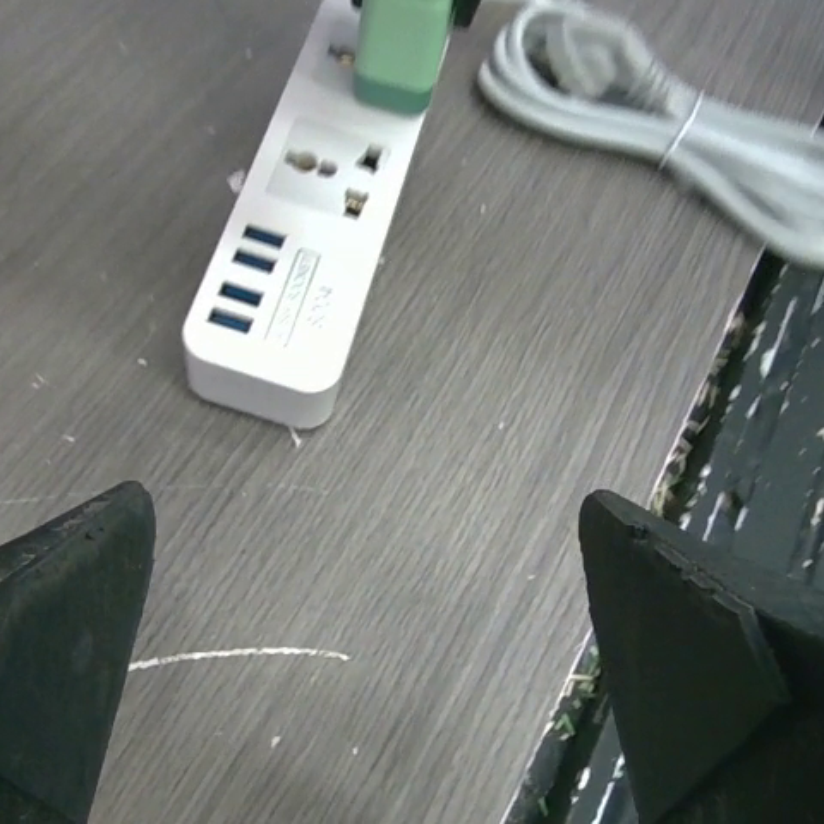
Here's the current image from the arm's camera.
Work out the vector from the gripper's fingertips to the green plug, giving x, y, z in cm along the camera axes x right, y up, z backward.
Answer: (1.0, 13.1, -7.9)
Suppose the fingertips of the gripper sit at the origin. Along the camera axes, x right, y up, z backward, where is the white power strip, in cm?
Answer: (-3.1, 4.3, -7.7)
